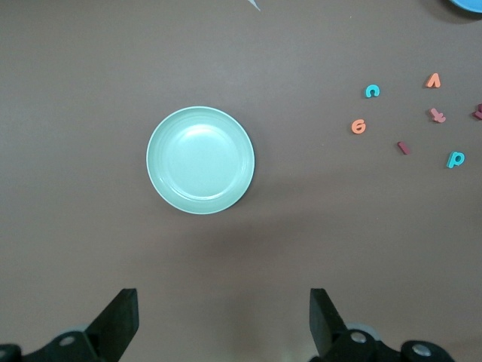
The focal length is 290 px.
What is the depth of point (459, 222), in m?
0.577
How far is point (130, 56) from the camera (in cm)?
52.0
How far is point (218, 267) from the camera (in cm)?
59.7
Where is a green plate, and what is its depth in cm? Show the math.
Location: (199, 157)
Edge pixels: (162, 121), (238, 198)
Size in pixels = √((238 - 162)² + (198 - 121)²) = 108 px
True size ≈ 19.7 cm
Depth = focal length × true size / size in pixels = 290 × 19.7 / 108 = 52.9 cm
